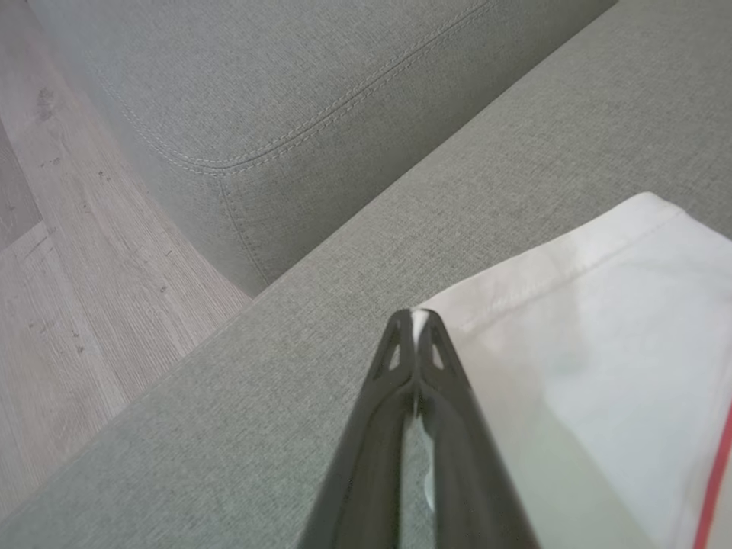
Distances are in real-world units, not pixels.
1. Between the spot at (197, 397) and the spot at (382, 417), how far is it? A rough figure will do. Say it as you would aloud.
Five inches.
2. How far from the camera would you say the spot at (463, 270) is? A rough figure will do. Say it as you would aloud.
Six inches.
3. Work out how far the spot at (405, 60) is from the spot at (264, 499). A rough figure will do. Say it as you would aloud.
Twelve inches.
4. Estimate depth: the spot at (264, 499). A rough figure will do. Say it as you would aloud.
Six inches.
